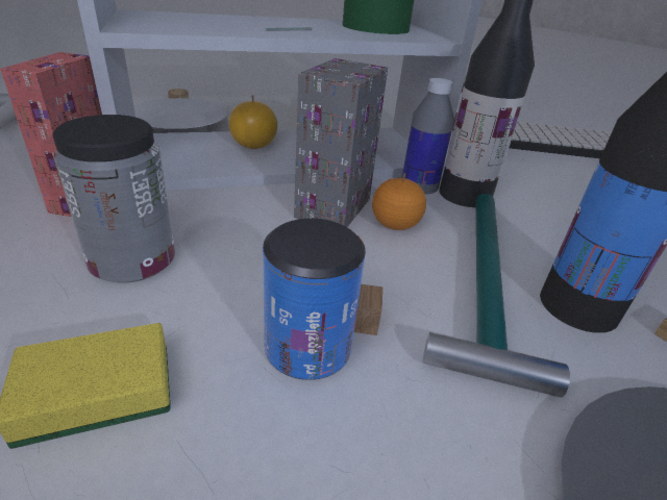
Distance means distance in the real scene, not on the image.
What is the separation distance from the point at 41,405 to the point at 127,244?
15.9 centimetres

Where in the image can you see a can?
(311, 296)

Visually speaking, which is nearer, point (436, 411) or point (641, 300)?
point (436, 411)

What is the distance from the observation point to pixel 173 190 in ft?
1.946

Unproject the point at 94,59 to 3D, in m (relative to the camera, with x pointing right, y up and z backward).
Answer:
(-0.261, 0.208, -0.484)

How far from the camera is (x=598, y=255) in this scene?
387 millimetres

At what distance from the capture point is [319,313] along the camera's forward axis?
12.15 inches

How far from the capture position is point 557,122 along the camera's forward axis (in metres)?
0.986

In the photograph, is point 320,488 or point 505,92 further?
point 505,92

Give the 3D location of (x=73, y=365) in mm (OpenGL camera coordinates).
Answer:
(-182, -81, -310)

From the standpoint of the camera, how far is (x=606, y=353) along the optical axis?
403 millimetres

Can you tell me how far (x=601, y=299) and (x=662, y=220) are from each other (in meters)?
0.087

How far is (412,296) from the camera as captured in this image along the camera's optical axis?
0.449 meters

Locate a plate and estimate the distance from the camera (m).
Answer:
[179, 115], 0.823 m

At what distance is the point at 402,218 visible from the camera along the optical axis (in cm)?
51.8

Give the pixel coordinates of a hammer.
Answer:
[492, 326]

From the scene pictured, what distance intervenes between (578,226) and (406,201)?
180mm

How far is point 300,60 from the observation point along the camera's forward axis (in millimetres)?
1293

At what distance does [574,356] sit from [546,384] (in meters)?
0.072

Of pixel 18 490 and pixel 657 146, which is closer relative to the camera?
pixel 18 490

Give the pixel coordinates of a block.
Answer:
(369, 309)
